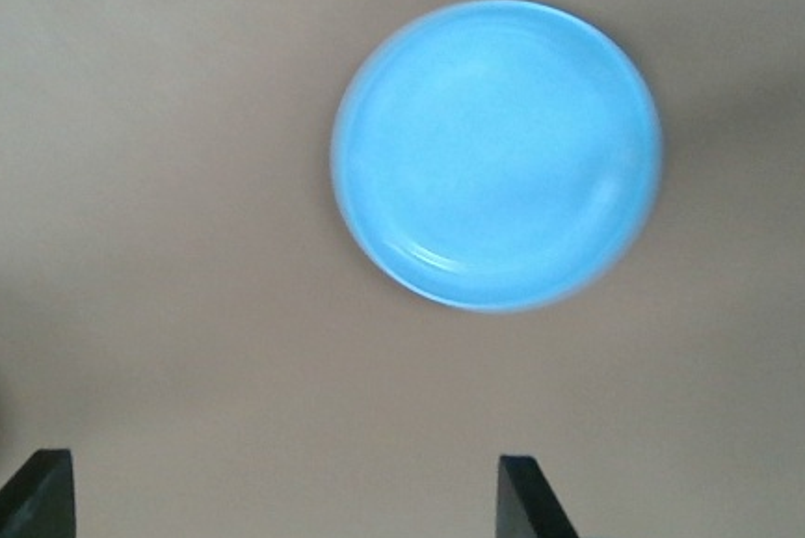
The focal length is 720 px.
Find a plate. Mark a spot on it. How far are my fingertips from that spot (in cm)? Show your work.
Where the fingertips would meet: pixel (291, 468), depth ≈ 16.4 cm
Plate: pixel (497, 138), depth ≈ 46.8 cm
Ahead = object depth - fingertip depth = 46.8 - 16.4 = 30.4 cm
Right of the fingertips ≈ 11.4 cm
Down from the fingertips ≈ -10.3 cm
Total distance = sqrt(ahead^2 + right^2 + down^2) = sqrt(30.4^2 + 11.4^2 + (-10.3)^2) = 34.1 cm
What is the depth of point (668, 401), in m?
0.513
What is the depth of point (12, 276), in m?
0.535
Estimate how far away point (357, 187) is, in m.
0.476
